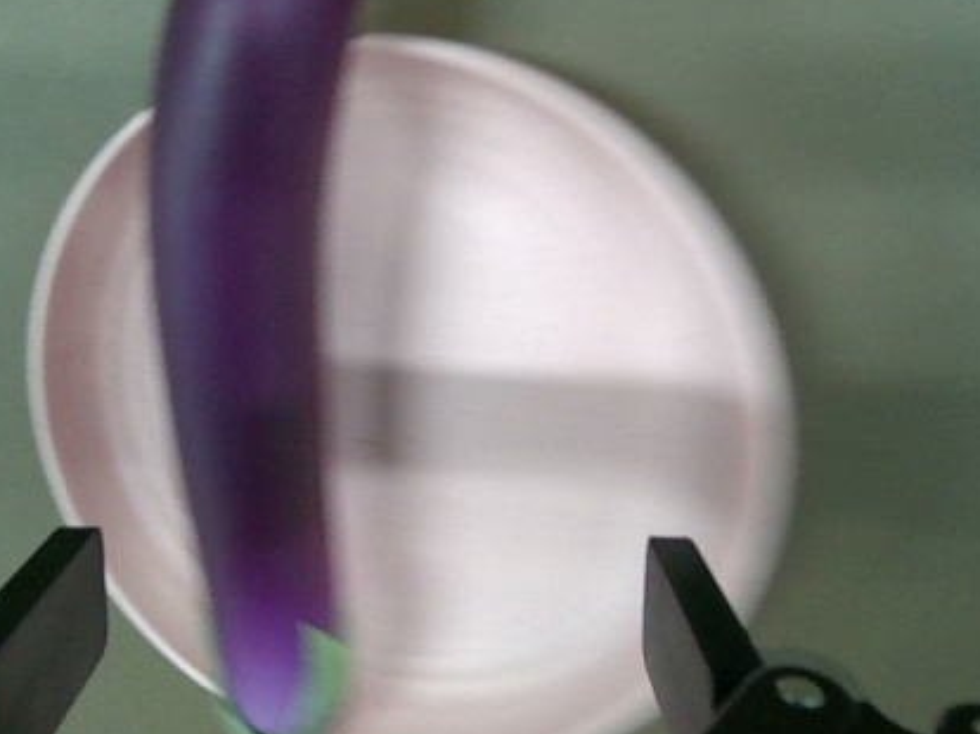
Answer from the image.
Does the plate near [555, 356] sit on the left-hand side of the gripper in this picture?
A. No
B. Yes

A

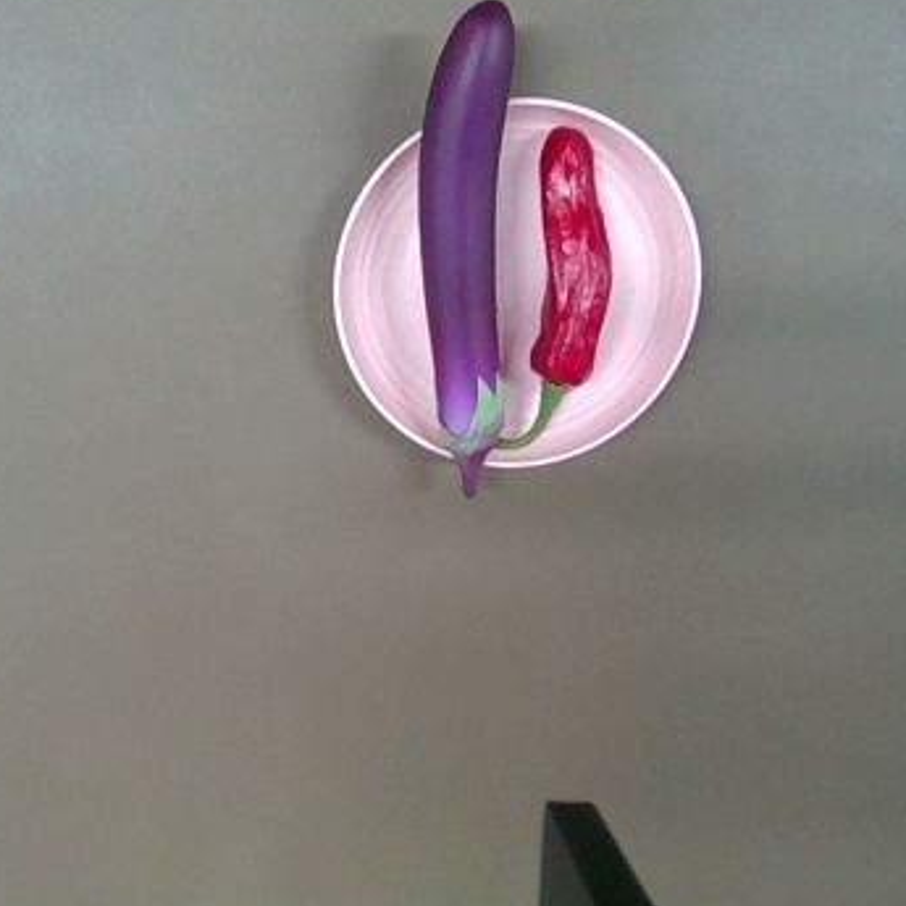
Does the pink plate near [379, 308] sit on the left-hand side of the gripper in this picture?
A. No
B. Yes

A

